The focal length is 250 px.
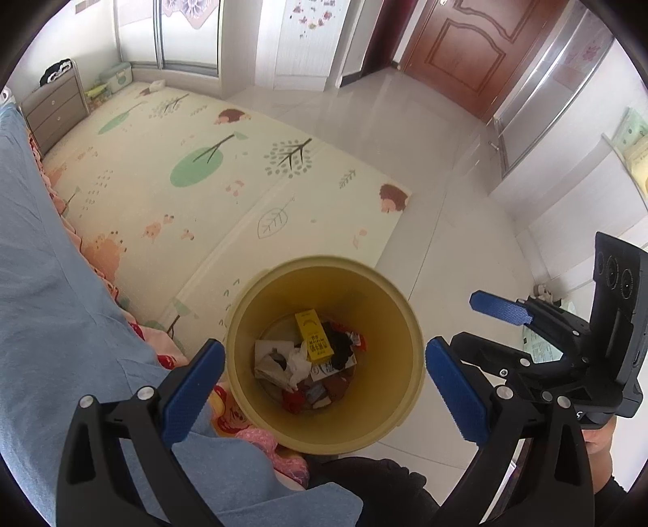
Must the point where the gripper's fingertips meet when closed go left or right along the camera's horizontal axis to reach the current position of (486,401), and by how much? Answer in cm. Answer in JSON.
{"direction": "right", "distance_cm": 5.3}

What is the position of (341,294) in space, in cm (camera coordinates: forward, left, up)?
(45.9, -2.9, -4.1)

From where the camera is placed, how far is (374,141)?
0.963 m

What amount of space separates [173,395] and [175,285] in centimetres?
58.3

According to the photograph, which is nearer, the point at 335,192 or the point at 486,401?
the point at 486,401

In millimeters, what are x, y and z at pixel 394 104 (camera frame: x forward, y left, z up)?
(1198, -406, 988)

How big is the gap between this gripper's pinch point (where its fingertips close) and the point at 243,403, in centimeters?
20.8

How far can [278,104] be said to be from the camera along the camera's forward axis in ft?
3.127

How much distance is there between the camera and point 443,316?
68.6cm

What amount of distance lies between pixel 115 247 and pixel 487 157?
1912 mm

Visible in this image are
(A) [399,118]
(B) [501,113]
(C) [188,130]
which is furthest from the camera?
(B) [501,113]

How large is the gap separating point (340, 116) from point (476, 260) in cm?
86.3

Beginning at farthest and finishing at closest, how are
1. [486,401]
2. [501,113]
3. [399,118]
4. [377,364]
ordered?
[501,113] → [399,118] → [377,364] → [486,401]

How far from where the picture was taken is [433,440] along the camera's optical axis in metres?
0.530

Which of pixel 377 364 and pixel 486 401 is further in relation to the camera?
pixel 377 364

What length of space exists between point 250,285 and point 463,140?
1.585 metres

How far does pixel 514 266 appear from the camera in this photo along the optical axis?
875 mm

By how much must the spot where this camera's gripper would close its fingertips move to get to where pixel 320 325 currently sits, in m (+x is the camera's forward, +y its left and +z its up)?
(0.389, 0.011, -0.079)

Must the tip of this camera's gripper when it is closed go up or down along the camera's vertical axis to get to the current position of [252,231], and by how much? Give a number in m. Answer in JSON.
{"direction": "up", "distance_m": 0.145}

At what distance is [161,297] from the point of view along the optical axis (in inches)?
20.68

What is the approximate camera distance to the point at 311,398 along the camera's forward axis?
1.647ft

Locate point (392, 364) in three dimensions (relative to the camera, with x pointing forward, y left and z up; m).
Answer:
(0.409, -0.117, -0.164)

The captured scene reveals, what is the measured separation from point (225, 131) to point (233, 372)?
891 millimetres

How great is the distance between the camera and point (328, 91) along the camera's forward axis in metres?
1.103

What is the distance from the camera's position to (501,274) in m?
0.828

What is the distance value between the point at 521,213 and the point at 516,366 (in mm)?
1309

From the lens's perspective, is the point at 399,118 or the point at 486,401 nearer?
the point at 486,401
